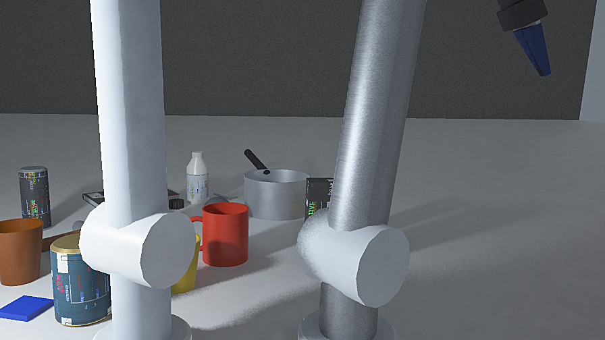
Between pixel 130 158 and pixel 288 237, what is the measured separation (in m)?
0.566

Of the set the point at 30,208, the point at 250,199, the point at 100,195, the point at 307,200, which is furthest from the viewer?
the point at 100,195

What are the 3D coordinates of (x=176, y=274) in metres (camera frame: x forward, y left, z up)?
(0.512, 0.141, -0.117)

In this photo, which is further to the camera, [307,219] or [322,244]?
[307,219]

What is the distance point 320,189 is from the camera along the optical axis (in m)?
0.800

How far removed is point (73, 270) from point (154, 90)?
11.22 inches

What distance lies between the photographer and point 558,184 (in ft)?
5.398

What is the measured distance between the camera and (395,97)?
50.0 centimetres

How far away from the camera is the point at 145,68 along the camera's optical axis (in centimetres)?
45.7

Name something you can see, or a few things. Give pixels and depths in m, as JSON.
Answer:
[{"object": "mug", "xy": [224, 233], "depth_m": 0.812}, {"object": "can", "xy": [35, 193], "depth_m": 0.953}, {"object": "pot", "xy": [274, 193], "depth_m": 1.091}, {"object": "tile", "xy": [25, 308], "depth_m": 0.640}]

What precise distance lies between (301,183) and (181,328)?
1.961 feet

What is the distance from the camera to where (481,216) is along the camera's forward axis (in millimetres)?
1201

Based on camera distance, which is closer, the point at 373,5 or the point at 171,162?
the point at 373,5

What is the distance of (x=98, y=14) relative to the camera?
0.440 metres

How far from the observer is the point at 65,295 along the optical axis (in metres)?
0.601

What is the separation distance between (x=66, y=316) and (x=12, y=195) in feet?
2.659

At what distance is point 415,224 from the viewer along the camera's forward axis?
3.648ft

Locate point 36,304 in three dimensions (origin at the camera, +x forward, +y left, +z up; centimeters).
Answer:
(65.2, 37.8, -19.2)
